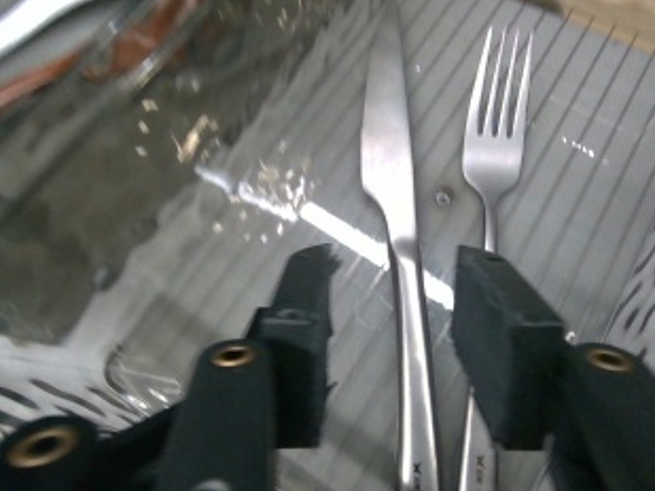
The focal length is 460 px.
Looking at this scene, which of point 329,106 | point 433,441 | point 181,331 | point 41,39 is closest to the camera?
point 433,441

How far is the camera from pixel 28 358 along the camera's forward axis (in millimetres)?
178

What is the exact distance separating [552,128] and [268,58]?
12.8cm

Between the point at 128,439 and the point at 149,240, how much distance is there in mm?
135

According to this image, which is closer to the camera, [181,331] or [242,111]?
[181,331]

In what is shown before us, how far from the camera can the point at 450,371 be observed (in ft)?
0.521

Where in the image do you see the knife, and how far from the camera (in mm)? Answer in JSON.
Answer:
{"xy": [391, 174], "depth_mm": 184}

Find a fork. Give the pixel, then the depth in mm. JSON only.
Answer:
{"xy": [494, 153], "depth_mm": 185}

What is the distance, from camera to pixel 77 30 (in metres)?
0.231

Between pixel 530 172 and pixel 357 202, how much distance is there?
71 millimetres

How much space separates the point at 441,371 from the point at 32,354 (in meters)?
0.152

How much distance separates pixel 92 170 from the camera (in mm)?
202

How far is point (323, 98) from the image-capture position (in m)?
0.203

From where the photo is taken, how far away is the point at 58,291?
18.4 centimetres

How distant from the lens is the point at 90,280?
0.603 feet

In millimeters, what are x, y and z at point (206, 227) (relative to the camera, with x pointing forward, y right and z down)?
(188, -48, -7)

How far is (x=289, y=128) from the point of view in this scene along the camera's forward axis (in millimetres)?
200

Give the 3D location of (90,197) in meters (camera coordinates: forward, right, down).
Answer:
(0.197, -0.099, -0.020)

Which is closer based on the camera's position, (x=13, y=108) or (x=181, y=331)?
(x=181, y=331)
